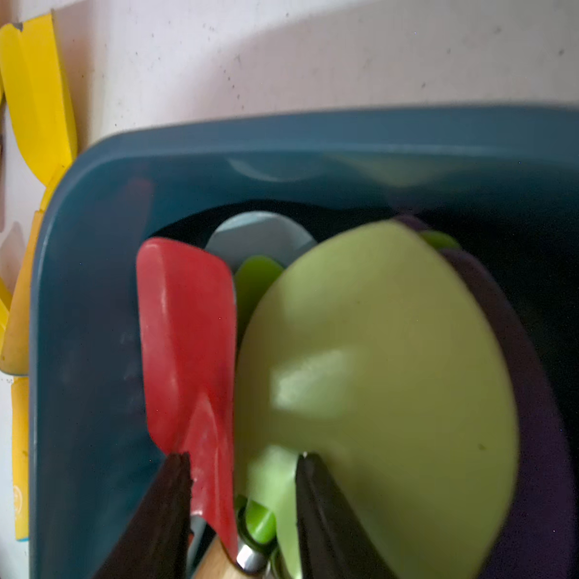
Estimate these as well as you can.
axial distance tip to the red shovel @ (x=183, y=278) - 0.03 meters
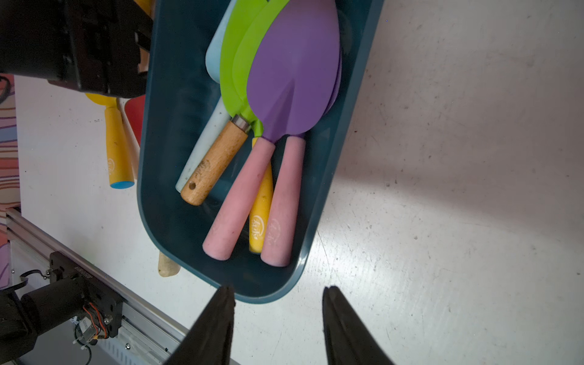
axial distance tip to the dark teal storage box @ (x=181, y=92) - 0.15 meters
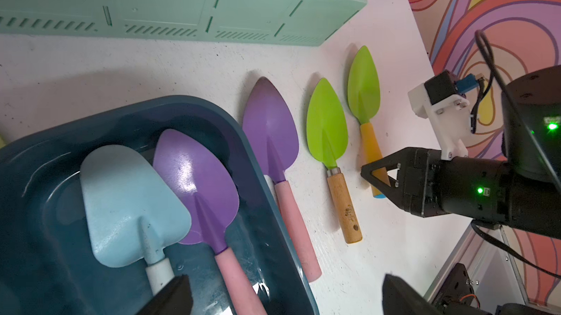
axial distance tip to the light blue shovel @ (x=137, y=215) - 0.09 meters
